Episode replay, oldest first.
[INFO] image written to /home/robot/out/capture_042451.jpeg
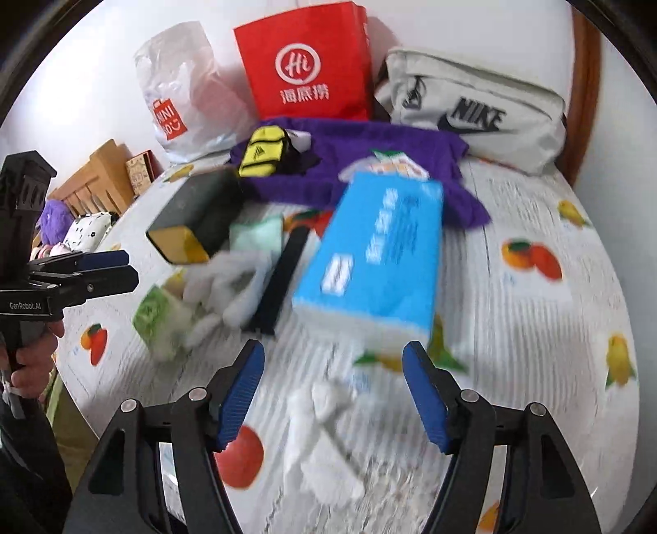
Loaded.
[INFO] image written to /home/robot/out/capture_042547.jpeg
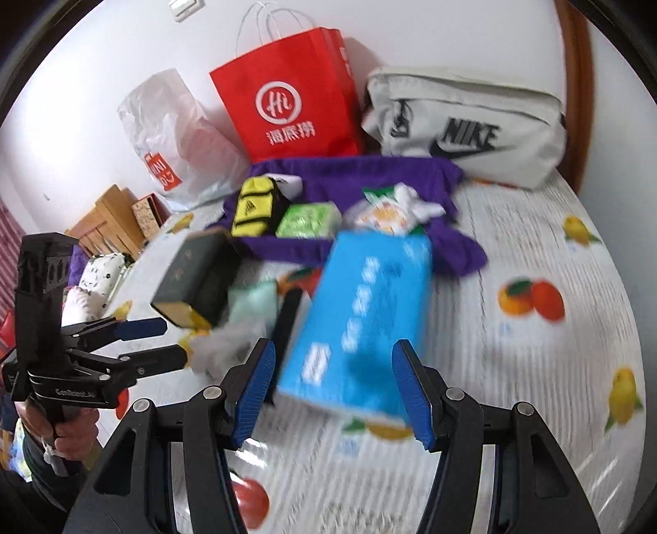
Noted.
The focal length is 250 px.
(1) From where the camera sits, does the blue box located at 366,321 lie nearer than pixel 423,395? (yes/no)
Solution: no
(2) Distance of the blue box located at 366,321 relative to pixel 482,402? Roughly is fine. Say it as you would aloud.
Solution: twelve centimetres
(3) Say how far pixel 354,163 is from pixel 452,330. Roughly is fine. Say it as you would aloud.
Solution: thirty-one centimetres
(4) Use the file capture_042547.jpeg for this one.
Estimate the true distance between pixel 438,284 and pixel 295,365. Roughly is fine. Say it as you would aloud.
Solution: sixteen centimetres
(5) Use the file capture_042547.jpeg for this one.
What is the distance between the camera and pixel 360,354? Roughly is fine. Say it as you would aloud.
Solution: sixteen centimetres
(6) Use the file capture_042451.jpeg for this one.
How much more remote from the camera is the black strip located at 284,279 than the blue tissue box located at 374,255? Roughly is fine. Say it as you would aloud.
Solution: seven centimetres
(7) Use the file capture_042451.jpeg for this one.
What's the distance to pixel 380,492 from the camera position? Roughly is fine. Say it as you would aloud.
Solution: twelve centimetres
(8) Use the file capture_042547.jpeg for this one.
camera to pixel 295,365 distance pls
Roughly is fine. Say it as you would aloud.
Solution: seventeen centimetres
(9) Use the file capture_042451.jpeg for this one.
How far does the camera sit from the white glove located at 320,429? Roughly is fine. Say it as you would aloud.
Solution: fifteen centimetres
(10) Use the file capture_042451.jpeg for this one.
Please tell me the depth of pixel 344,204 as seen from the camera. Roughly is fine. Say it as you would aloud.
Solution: twenty-one centimetres
